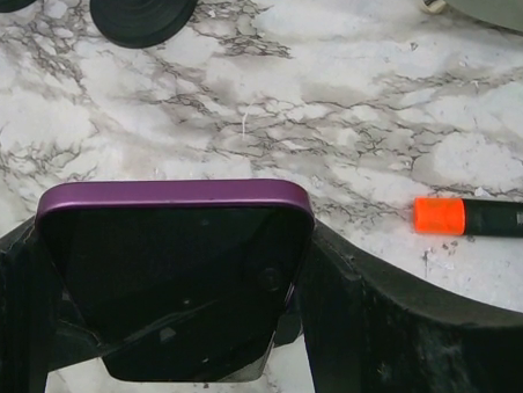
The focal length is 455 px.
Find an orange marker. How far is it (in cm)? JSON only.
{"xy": [489, 217], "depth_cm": 32.6}
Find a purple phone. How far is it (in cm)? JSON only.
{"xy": [171, 267], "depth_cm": 12.6}
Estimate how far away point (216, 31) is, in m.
0.435
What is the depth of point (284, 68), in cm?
41.0
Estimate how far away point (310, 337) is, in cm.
12.3
